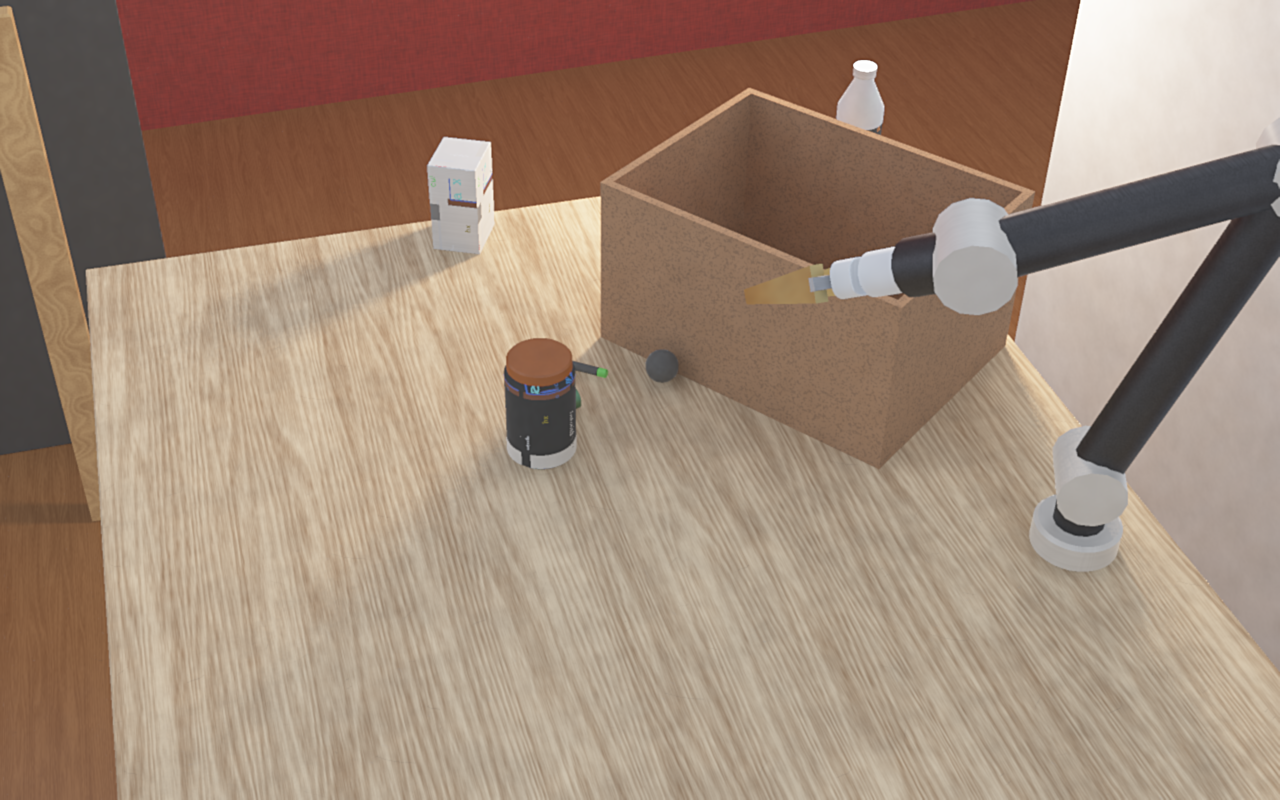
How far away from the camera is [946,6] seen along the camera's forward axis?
485.6 cm

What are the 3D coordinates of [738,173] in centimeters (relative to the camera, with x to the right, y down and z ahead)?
(12.7, -29.3, 210.5)

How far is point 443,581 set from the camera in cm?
167.1

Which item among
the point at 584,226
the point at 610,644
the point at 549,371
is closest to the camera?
the point at 610,644

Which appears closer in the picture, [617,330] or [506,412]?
[506,412]

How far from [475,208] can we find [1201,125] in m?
0.941

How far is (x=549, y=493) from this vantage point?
1.780 metres

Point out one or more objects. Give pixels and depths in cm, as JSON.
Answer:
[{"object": "box", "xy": [461, 195], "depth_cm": 209.8}]

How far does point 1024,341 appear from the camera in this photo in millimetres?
2661

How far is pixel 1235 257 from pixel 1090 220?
0.176 m

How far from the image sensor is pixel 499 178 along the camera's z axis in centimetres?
407.6

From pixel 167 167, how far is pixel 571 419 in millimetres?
2632

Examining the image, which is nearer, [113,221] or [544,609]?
[544,609]

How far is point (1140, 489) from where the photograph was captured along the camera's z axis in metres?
2.389

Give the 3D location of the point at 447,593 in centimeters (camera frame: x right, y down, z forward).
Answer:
(-19.6, 19.7, 165.8)

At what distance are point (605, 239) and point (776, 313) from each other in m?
0.242

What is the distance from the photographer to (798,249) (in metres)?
2.130

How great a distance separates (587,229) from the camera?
220.3 cm
